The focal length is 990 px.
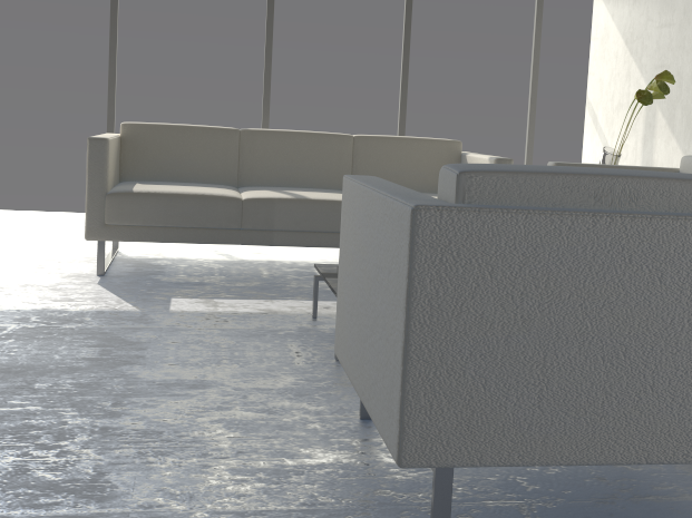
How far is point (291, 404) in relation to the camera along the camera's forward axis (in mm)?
2525

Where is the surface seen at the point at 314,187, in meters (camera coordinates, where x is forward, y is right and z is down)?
(4.97, -0.16, -0.36)

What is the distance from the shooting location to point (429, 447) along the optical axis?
64.6 inches

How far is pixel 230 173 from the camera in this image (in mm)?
4902

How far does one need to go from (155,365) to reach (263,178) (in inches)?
86.5

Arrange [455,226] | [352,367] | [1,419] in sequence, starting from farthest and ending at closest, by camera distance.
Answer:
[1,419]
[352,367]
[455,226]

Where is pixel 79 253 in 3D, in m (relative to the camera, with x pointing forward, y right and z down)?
(4.93, -1.30, -0.03)

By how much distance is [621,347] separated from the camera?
5.47ft

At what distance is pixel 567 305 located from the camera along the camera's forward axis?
1642 mm

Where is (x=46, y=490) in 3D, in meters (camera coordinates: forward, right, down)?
(1.91, -0.56, 0.43)

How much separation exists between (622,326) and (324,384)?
121cm

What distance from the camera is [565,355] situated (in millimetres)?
1653

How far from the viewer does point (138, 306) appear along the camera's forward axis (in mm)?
3679

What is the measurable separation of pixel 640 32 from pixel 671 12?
364 millimetres

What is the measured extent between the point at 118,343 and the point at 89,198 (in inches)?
51.8

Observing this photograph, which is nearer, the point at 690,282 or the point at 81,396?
the point at 690,282

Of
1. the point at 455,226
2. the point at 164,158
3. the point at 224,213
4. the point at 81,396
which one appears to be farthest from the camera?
the point at 164,158

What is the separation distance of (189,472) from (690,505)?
1002 mm

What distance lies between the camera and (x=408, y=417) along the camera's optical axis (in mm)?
1629

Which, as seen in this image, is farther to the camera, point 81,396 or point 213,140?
point 213,140

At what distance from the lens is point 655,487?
2044 millimetres

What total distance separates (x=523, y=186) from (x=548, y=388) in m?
0.34

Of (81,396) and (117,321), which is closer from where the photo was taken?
(81,396)
